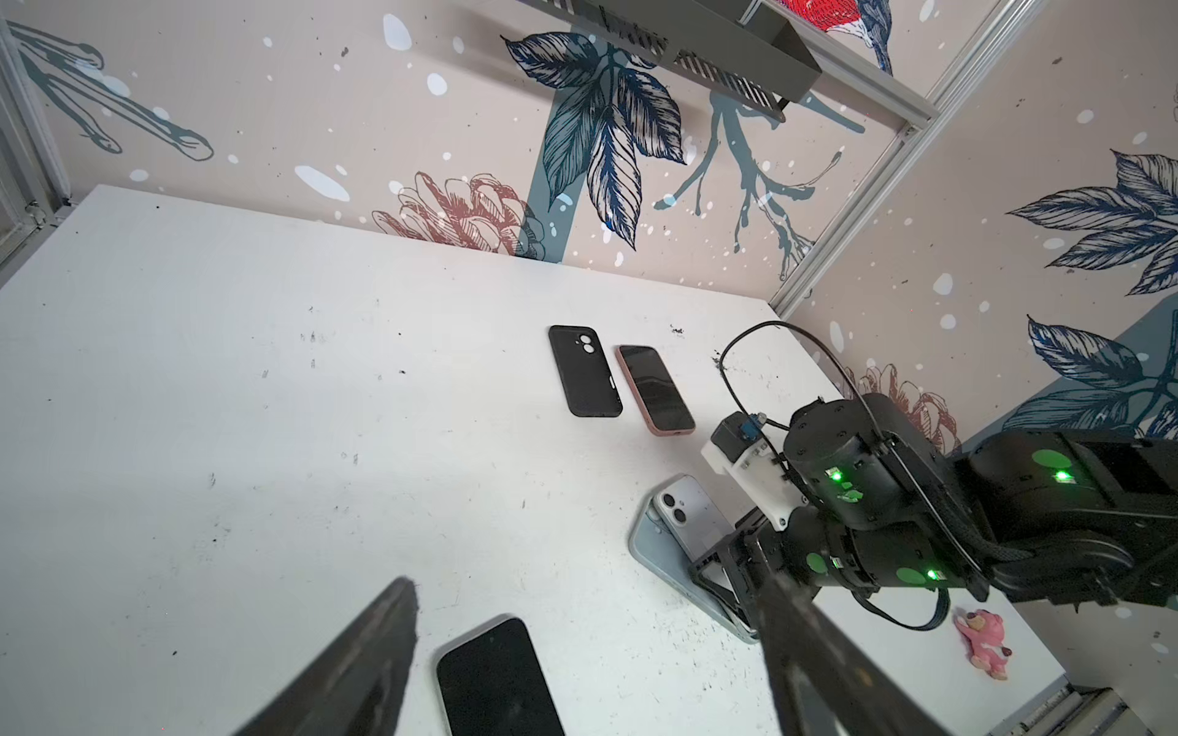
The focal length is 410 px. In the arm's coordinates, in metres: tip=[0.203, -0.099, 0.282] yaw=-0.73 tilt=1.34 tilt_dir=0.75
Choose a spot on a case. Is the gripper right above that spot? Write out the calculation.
Case: at (658, 553)
Going straight down, the gripper lands: below the image
Error right in the image: about 0.186 m
Error up in the image: about 0.160 m
Image right, in the arm's axes = (cos(yaw), sin(yaw)) = (cos(-0.73), sin(-0.73)) = (0.745, -0.667)
Image up, in the arm's axes = (-sin(yaw), cos(yaw)) = (0.667, 0.745)
Move = error right * image right + error up * image up = 0.186 * (0.745, -0.667) + 0.160 * (0.667, 0.745) = (0.245, -0.005) m
Target = tip + move = (0.203, -0.099) + (0.245, -0.005) = (0.448, -0.104) m
Length of the move = sqrt(0.245^2 + (-0.005)^2) = 0.245 m
Lined up (within 0.02 m)? 0.245 >= 0.02, so no
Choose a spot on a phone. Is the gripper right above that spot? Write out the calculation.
Phone: at (697, 513)
Going straight down, the gripper lands: below the image
Error right in the image: about 0.245 m
Error up in the image: about 0.212 m
Image right, in the arm's axes = (cos(yaw), sin(yaw)) = (cos(-0.73), sin(-0.73)) = (0.745, -0.667)
Image up, in the arm's axes = (-sin(yaw), cos(yaw)) = (0.667, 0.745)
Move = error right * image right + error up * image up = 0.245 * (0.745, -0.667) + 0.212 * (0.667, 0.745) = (0.324, -0.005) m
Target = tip + move = (0.203, -0.099) + (0.324, -0.005) = (0.527, -0.104) m
Length of the move = sqrt(0.324^2 + (-0.005)^2) = 0.324 m
Lined up (within 0.02 m)? 0.324 >= 0.02, so no
